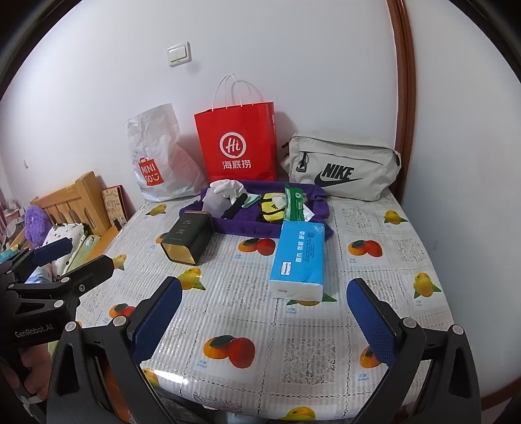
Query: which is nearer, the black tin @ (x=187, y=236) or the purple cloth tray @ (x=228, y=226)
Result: The black tin.
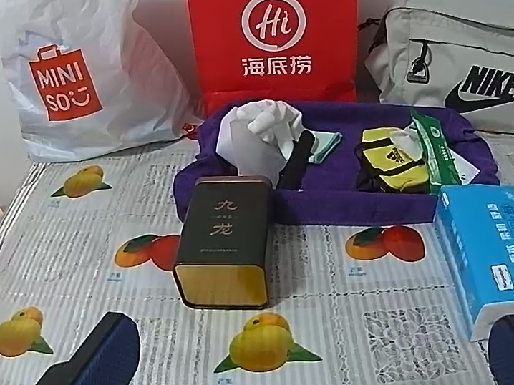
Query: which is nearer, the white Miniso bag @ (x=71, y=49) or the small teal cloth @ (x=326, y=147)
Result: The white Miniso bag.
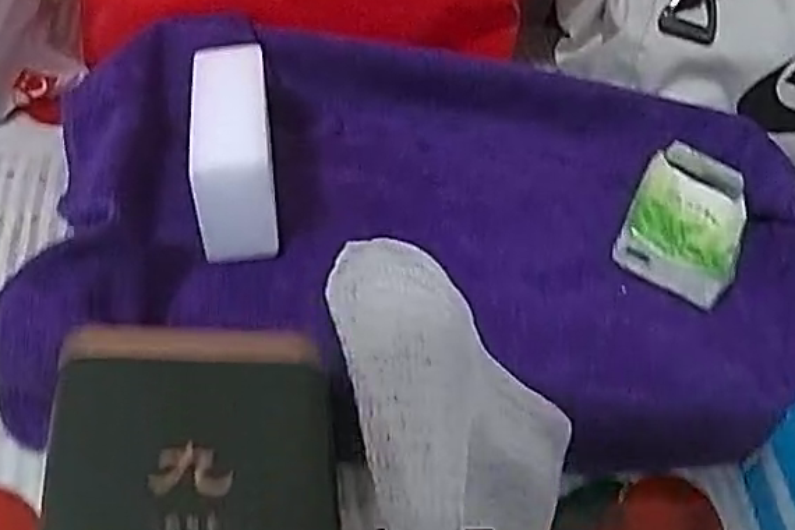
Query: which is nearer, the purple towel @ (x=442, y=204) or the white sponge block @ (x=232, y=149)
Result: The white sponge block.
